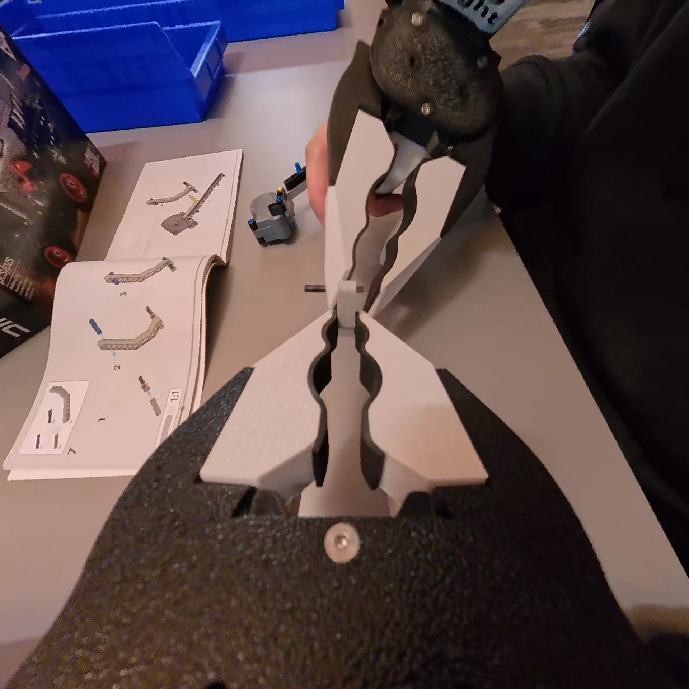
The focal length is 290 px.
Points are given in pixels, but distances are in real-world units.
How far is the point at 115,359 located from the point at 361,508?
217mm

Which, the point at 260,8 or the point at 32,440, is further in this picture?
the point at 260,8

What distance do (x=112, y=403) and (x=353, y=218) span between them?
0.220 m

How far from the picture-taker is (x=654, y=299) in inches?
7.10

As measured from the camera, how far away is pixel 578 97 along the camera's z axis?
0.232 m

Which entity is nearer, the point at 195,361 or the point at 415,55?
the point at 415,55

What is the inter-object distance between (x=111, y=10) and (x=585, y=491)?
0.830m

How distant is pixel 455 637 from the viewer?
0.040m

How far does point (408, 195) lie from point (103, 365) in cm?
25.7

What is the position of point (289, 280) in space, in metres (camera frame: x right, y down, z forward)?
(-0.051, -0.059, 0.267)

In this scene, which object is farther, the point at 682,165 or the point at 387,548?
the point at 682,165

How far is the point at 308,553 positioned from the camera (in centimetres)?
4.9

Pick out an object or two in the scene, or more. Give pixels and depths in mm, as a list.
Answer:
- dark set box (37,186): 272 mm
- beam (348,300): 134 mm
- small grey partial assembly (274,220): 263 mm
- open instruction booklet (123,335): 231 mm

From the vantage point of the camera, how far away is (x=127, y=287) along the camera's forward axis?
0.777ft

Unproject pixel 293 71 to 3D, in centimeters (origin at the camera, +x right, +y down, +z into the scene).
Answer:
(-8.5, -45.6, 48.2)

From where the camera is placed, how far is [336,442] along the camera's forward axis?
0.643 ft

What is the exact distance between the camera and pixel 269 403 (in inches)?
3.26

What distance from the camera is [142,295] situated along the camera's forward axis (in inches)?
9.24
